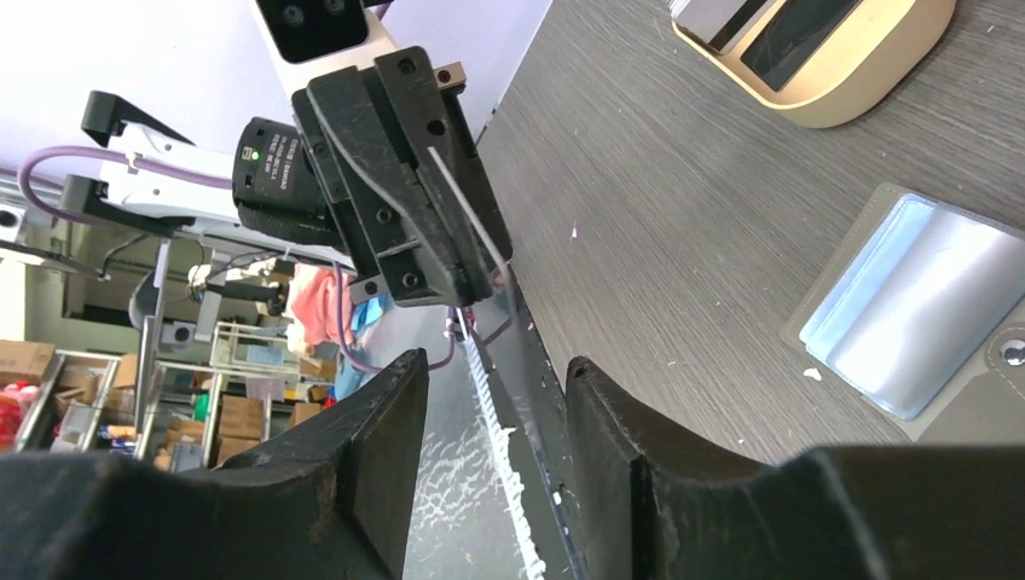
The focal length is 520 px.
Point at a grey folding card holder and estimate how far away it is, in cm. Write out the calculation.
Pixel: (905, 323)
Opposite edges: (885, 412), (1009, 228)
Span in pixels = √((1009 - 885)² + (412 - 228)²) = 222 px
Real span ≈ 9.7 cm
Depth = focal length × real span / span in pixels = 520 × 9.7 / 222 = 22.7 cm
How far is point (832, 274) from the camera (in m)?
0.30
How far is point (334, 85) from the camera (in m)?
0.21
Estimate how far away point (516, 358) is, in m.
0.58
